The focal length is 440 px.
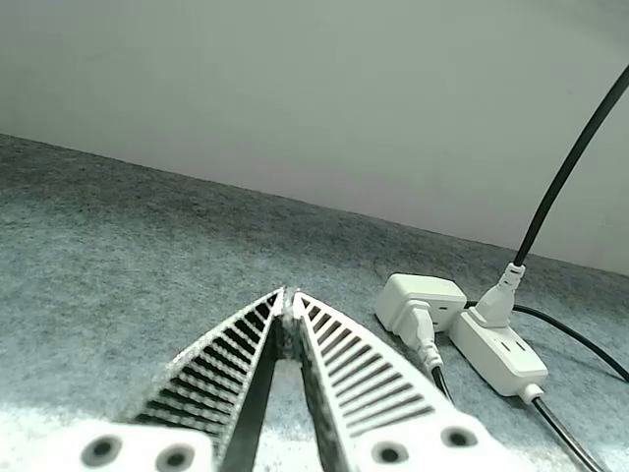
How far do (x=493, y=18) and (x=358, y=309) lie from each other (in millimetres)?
245

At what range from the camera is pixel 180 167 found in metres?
0.348

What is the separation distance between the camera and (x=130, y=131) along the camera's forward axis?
1.081ft

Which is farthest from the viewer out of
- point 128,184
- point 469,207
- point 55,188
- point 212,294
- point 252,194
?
point 469,207

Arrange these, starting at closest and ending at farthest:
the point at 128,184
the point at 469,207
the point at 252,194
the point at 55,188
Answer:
the point at 55,188 → the point at 128,184 → the point at 252,194 → the point at 469,207

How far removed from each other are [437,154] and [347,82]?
10.3 cm

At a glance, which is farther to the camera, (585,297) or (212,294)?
(585,297)

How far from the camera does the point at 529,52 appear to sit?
0.351 meters

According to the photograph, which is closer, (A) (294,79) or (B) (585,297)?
(A) (294,79)

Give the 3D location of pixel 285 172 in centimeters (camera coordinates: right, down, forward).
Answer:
(-2.4, -5.3, 36.5)

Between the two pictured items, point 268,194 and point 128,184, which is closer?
point 128,184

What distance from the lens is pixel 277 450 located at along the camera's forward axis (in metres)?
0.161

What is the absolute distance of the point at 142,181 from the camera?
314mm

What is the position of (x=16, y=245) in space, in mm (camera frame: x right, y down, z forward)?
(-143, 4, 214)

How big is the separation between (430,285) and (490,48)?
0.688 ft

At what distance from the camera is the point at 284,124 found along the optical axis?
0.346 m

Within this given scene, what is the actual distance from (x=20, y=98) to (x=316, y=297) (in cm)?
24.8

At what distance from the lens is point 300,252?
0.977 feet

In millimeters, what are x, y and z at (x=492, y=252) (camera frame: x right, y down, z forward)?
(165, 14, 412)

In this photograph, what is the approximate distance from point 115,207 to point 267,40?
156 millimetres

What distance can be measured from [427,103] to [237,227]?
18.4cm

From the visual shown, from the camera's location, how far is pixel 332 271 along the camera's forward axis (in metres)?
0.289

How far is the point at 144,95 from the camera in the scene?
1.047 feet
